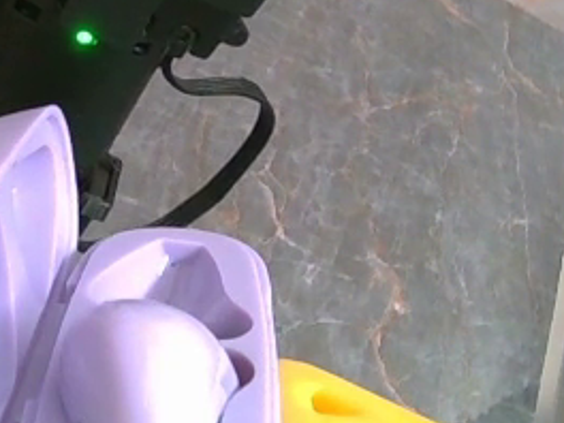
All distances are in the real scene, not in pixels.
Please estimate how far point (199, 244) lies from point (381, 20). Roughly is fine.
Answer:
51 centimetres
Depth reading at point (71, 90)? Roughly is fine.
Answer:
18 centimetres
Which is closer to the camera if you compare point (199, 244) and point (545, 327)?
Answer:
Point (199, 244)
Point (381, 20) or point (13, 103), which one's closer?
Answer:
Point (13, 103)
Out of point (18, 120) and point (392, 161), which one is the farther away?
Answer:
Point (392, 161)
